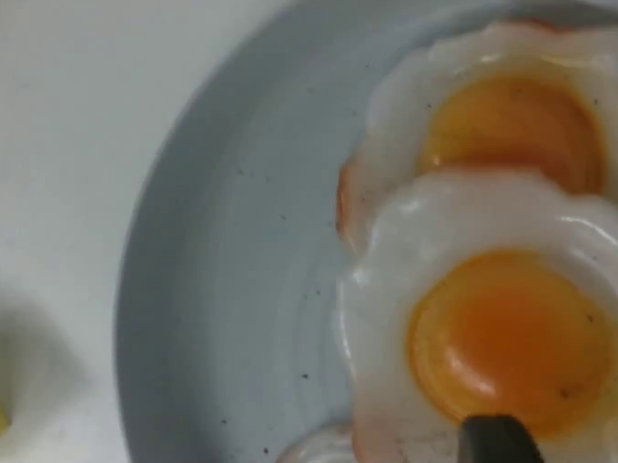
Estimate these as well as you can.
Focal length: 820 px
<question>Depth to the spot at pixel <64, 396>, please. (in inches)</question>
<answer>9.2 inches.</answer>
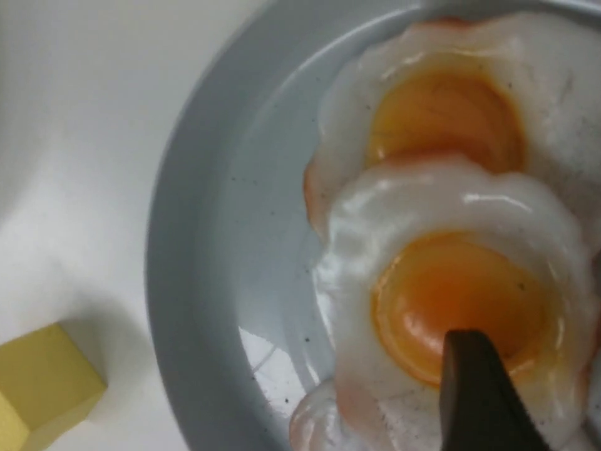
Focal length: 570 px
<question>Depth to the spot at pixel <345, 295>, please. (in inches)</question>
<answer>5.6 inches.</answer>
